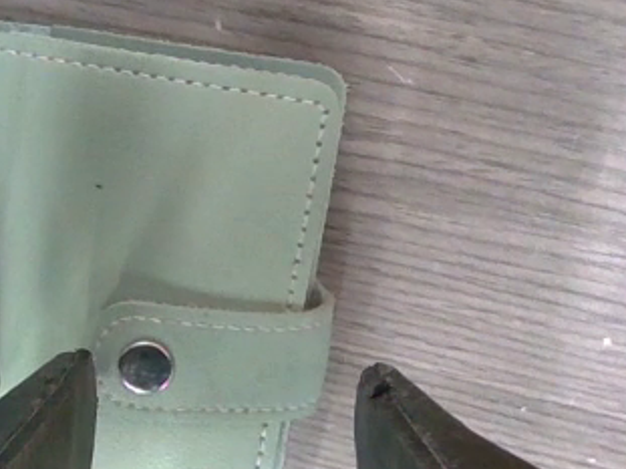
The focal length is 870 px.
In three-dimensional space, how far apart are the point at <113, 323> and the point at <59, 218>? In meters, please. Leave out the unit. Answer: 0.021
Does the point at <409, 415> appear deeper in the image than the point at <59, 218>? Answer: Nope
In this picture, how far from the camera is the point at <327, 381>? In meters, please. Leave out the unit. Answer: 0.181
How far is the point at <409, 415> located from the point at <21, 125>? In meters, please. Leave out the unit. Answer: 0.082
